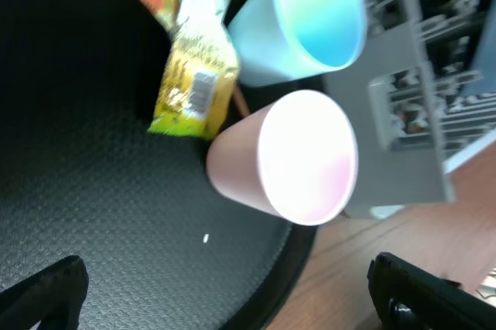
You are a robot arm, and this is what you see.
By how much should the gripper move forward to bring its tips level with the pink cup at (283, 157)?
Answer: 78 mm
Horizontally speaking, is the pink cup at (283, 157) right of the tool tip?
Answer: yes
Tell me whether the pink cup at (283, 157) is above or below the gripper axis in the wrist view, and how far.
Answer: up by 3 mm
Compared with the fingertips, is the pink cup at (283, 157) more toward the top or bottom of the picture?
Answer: top
